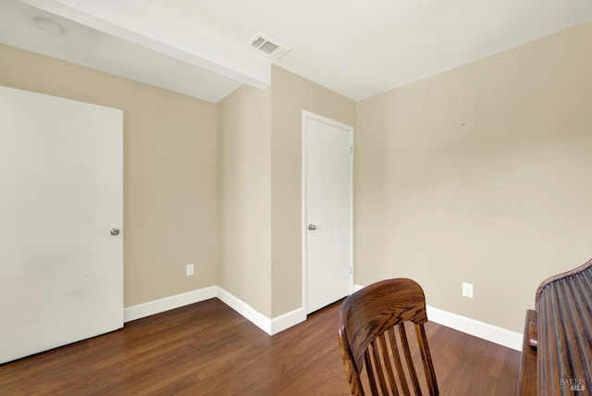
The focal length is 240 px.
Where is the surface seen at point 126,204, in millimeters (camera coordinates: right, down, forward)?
(-1668, 68, 2367)

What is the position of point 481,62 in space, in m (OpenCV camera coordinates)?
(1.57, -1.15, 2.04)

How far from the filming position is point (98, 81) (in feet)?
7.25

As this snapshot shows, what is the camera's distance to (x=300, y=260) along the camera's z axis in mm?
2377

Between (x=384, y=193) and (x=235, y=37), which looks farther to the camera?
(x=384, y=193)

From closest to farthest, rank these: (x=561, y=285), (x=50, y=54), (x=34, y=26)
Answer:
(x=561, y=285)
(x=34, y=26)
(x=50, y=54)

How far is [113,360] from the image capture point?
1.80 m

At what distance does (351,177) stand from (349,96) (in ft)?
3.08

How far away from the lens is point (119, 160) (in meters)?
2.20

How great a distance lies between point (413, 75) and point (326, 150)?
109cm

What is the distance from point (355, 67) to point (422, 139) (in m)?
0.95

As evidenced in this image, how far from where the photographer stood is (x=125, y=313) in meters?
2.33

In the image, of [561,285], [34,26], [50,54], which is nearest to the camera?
[561,285]

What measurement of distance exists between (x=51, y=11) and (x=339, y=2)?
64.1 inches

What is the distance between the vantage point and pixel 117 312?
7.17 ft

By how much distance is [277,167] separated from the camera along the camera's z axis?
2186 mm

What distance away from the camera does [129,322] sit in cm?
233

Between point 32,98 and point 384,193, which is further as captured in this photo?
point 384,193

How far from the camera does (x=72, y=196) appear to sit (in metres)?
1.99

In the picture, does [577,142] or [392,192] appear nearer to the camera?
[577,142]

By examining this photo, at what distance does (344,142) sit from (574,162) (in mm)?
1827

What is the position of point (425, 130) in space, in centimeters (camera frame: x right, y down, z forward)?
(127, -66, 237)

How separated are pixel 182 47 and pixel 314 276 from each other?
2.26m
